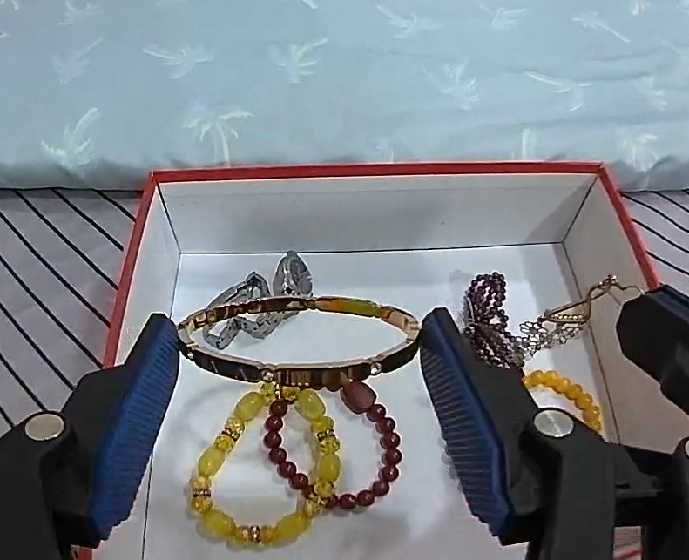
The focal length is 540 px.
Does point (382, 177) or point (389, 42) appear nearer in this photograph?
point (382, 177)

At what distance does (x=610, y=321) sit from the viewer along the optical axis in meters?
0.250

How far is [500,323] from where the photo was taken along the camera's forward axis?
0.268 meters

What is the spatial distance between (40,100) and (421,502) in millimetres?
322

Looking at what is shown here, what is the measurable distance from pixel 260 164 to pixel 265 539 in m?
0.188

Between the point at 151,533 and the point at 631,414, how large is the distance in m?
0.222

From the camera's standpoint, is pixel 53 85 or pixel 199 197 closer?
pixel 199 197

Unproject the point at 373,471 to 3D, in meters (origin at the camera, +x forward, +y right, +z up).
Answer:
(0.227, 0.014, -0.085)

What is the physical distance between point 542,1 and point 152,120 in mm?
339

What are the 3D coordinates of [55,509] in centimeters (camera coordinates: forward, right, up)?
(6.6, -4.1, -3.6)

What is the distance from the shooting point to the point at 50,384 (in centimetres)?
23.6

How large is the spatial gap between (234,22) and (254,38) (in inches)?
1.10

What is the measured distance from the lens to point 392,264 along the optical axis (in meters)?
0.289

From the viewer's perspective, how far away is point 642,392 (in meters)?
0.218

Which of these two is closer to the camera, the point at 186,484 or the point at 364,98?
the point at 186,484

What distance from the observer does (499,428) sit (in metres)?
0.084

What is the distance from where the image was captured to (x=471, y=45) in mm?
349

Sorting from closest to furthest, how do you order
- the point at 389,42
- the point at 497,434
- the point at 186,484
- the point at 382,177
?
the point at 497,434, the point at 186,484, the point at 382,177, the point at 389,42

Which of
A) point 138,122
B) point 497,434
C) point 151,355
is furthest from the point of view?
point 138,122

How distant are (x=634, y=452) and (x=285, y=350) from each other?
0.196 m

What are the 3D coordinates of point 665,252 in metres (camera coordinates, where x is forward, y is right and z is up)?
(0.297, 0.203, 0.009)

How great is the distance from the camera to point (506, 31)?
36.4 centimetres

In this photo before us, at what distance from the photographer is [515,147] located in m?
0.295
